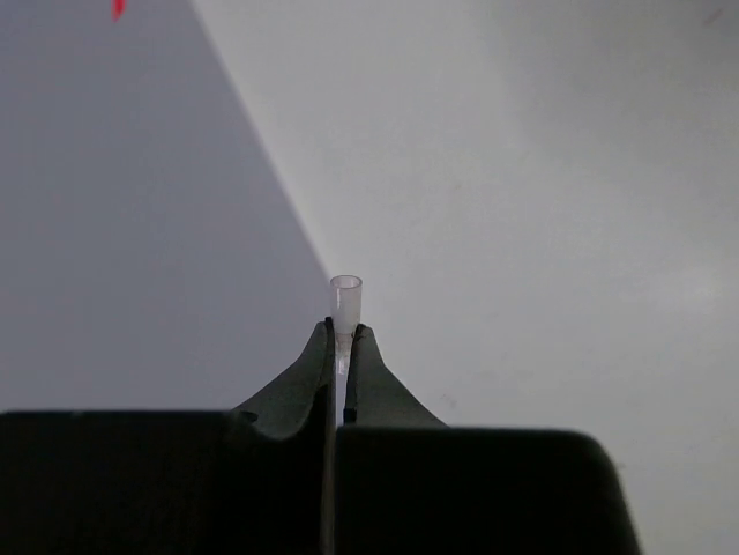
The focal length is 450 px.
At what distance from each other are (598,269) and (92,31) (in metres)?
0.66

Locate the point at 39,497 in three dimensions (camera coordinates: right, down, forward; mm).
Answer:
(-22, 15, 30)

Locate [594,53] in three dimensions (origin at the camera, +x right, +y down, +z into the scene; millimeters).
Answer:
(125, -125, 246)

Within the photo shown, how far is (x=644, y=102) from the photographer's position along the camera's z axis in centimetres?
23.8

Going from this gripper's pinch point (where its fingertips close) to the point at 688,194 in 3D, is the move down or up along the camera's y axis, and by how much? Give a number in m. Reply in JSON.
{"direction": "up", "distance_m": 0.064}

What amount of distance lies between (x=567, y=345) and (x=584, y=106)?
184 millimetres

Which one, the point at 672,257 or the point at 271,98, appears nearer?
the point at 672,257

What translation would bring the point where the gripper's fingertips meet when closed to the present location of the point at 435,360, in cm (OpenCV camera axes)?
(8.5, 7.5, 37.7)

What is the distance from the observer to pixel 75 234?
0.55m

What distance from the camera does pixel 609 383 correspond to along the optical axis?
13.57 inches

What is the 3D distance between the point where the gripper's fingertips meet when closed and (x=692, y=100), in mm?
211

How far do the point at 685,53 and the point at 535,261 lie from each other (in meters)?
0.16

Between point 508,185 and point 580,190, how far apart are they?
5.5cm

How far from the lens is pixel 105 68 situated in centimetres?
58.1

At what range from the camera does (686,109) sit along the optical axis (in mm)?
225

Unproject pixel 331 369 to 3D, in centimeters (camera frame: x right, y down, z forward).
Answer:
(-0.8, 2.0, 10.3)

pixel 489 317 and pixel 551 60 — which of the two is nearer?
pixel 551 60

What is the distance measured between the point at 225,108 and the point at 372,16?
0.36 meters

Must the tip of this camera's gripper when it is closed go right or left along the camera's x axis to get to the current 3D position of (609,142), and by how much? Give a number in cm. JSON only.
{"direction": "right", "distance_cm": 14.7}

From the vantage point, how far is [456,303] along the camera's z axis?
1.460 feet

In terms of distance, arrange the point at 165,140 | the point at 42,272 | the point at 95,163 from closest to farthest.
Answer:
1. the point at 42,272
2. the point at 95,163
3. the point at 165,140

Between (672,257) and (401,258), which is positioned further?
(401,258)

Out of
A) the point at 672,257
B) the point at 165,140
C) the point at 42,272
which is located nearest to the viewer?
the point at 672,257

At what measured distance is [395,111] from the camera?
0.39 metres

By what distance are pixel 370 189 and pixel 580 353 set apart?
251 mm

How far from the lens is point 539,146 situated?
0.975 ft

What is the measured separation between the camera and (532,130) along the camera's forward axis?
0.971 feet
